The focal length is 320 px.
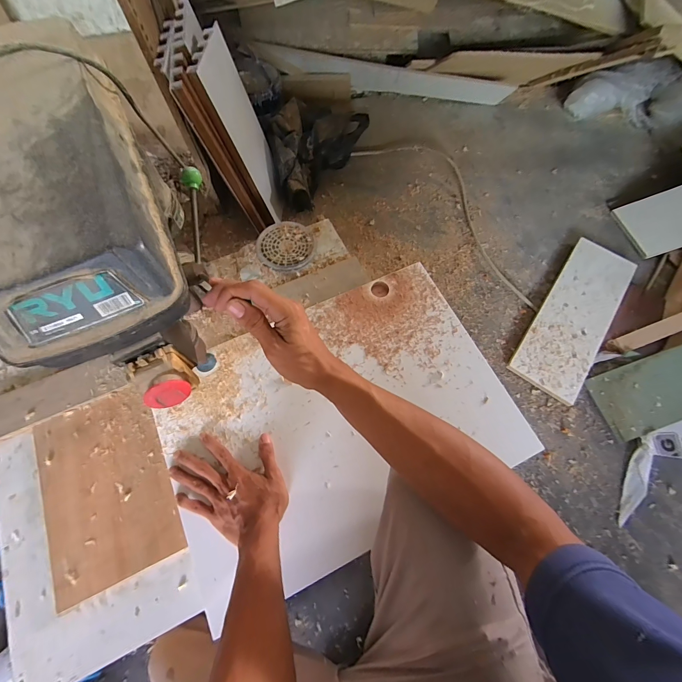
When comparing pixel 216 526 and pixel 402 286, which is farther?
pixel 402 286

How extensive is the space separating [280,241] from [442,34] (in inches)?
41.67

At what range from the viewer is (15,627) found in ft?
1.463

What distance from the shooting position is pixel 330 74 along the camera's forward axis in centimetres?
105.9

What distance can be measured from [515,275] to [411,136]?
621 mm

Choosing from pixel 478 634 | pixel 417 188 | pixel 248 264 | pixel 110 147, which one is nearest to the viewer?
pixel 110 147

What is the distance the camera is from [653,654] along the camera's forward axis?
0.186 meters

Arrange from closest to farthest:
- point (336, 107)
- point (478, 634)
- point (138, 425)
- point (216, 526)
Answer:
1. point (478, 634)
2. point (216, 526)
3. point (138, 425)
4. point (336, 107)

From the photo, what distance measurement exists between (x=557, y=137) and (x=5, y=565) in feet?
5.731

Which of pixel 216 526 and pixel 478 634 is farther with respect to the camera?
pixel 216 526

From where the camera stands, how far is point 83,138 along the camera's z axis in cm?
26.7

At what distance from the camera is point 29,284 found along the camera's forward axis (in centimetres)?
22.2

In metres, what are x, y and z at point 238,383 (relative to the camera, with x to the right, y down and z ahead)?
(-0.174, 0.072, 0.551)

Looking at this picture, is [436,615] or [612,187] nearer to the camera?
[436,615]

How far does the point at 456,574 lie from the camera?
339mm

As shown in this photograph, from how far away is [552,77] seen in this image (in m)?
1.111

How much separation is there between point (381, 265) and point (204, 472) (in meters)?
0.693

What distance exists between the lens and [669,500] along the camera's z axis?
703 millimetres

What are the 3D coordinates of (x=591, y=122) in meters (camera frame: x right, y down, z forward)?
(0.866, -0.755, 1.117)

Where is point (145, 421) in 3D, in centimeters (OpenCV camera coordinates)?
(-32.7, 13.4, 54.1)

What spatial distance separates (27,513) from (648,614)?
74.9 centimetres

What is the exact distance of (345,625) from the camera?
62.8 centimetres

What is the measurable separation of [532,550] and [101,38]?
4.184ft
